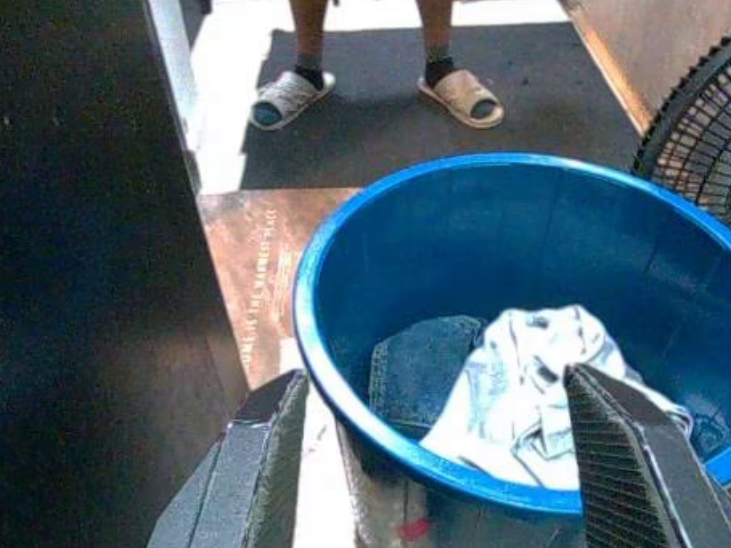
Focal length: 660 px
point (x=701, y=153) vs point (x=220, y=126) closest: point (x=701, y=153)
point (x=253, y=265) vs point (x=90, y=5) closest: point (x=90, y=5)
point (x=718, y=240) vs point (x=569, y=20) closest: point (x=718, y=240)
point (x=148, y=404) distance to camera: 393 mm
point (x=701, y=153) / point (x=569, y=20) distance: 1506 mm
